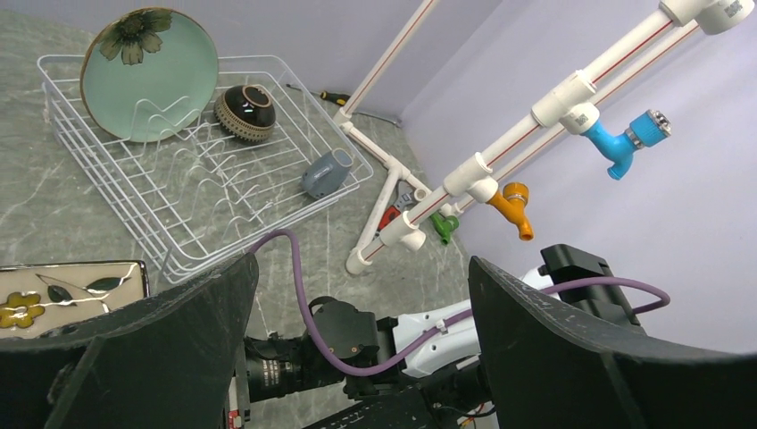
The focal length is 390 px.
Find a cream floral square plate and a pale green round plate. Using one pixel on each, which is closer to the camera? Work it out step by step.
Cream floral square plate: at (56, 295), depth ≈ 39.3 cm
Pale green round plate: at (151, 60), depth ≈ 52.8 cm
Comparison: 39.3 < 52.8
Closer: cream floral square plate
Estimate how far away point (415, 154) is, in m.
1.147
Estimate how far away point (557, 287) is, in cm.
36.5
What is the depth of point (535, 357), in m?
0.086
